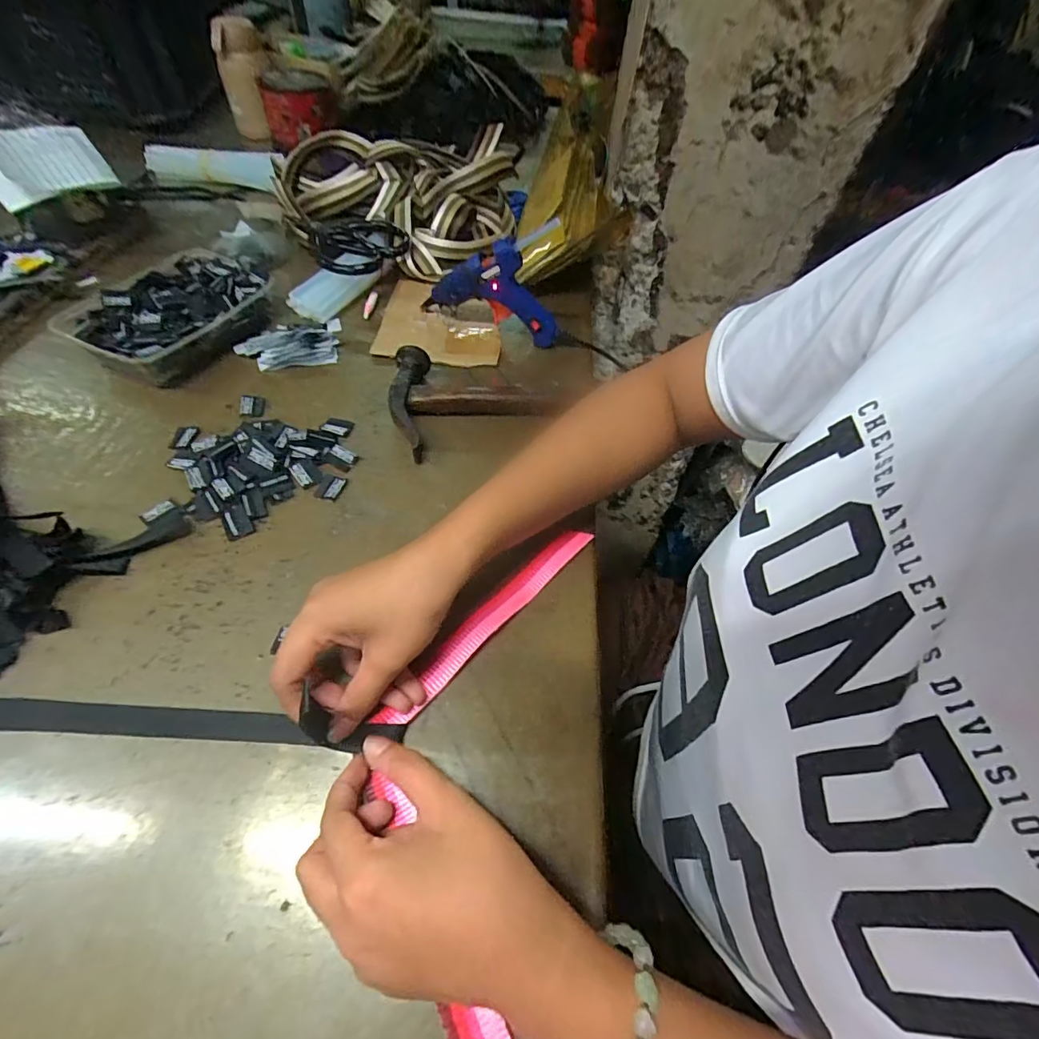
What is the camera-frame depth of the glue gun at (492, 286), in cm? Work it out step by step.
Edge pixels: (433, 286), (560, 331)
Physical span across the line of sight ≈ 13.6 cm
Span in pixels = √((560 − 433)² + (331 − 286)²) = 135 px
Focal length ≈ 480 px
Distance = focal length × physical span ÷ span in pixels = 480 × 13.6 ÷ 135 = 48.4 cm
